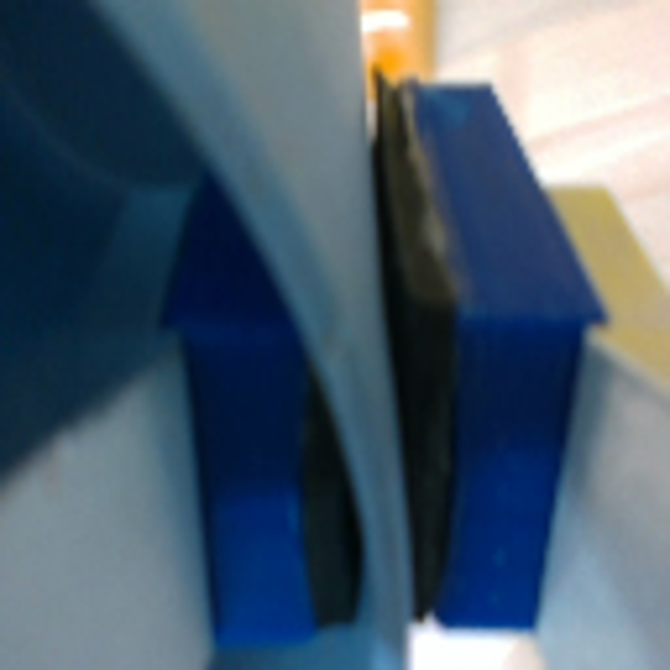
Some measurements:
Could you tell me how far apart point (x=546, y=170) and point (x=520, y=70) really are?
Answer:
About 4 centimeters
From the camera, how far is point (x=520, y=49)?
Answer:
About 30 centimeters
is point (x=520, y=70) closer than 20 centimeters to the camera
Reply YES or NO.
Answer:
NO
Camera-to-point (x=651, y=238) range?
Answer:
About 34 centimeters
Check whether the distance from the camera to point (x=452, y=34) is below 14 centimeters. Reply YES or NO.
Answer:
NO
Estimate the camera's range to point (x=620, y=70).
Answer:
About 31 centimeters
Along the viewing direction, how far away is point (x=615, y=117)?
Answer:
About 32 centimeters
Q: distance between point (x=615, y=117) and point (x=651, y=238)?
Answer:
About 6 centimeters
